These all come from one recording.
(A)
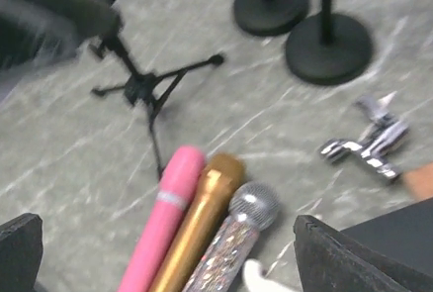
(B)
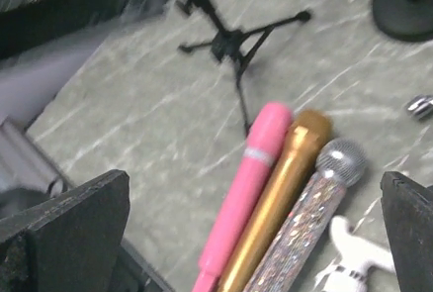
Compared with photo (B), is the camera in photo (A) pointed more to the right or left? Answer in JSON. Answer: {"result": "right"}
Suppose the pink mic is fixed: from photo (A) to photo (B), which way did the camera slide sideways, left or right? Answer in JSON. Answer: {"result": "left"}
